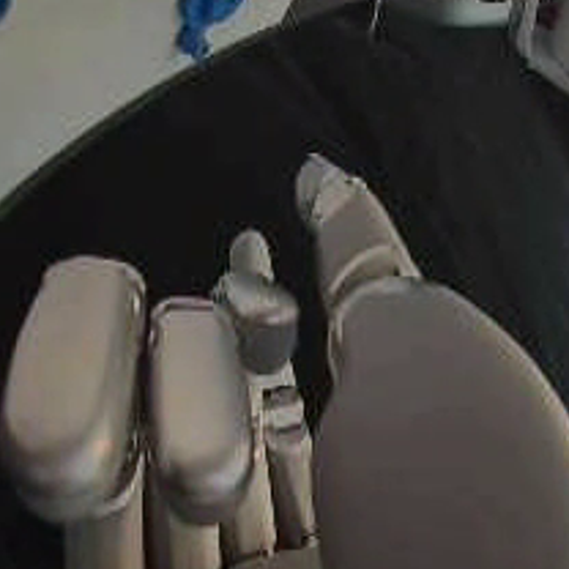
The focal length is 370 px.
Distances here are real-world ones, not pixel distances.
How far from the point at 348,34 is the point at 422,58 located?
0.36m

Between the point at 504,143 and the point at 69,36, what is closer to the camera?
the point at 69,36

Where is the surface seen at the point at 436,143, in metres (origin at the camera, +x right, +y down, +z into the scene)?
(0.468, -0.366, 1.076)

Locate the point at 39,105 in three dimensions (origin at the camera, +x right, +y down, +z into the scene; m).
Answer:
(-0.144, -0.085, 0.185)

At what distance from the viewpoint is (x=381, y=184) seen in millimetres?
893

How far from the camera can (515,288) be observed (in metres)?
1.09

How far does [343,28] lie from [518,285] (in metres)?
0.89

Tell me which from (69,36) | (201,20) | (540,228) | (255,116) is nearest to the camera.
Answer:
(69,36)

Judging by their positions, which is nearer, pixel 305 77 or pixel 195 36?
pixel 195 36

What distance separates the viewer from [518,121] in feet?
4.98

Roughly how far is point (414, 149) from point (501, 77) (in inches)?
42.01

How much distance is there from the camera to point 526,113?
5.345 ft

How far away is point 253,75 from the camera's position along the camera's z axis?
0.79 metres

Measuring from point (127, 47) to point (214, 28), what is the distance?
0.310ft

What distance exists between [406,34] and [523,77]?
1173mm

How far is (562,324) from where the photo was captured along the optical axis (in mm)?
1213

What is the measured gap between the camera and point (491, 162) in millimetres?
1237

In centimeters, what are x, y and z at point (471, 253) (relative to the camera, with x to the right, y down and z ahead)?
(55.6, -8.4, 101.2)

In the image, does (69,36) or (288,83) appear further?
(288,83)

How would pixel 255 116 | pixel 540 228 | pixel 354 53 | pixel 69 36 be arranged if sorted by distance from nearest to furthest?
pixel 69 36 < pixel 255 116 < pixel 354 53 < pixel 540 228

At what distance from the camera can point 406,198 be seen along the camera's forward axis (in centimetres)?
92.7

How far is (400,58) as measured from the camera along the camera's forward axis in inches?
44.19

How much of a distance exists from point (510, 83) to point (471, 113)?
0.67 meters
